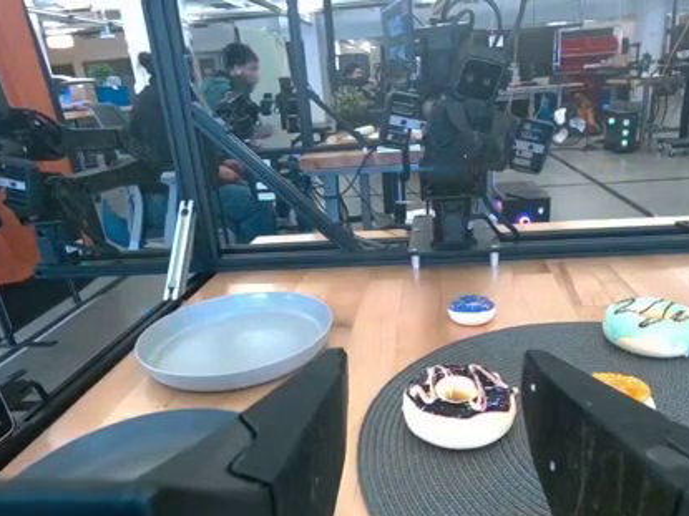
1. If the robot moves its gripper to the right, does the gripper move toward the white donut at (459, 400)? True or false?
True
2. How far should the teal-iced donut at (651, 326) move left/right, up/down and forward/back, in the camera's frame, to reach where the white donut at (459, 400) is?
Left 0.179 m, down 0.047 m, back 0.087 m
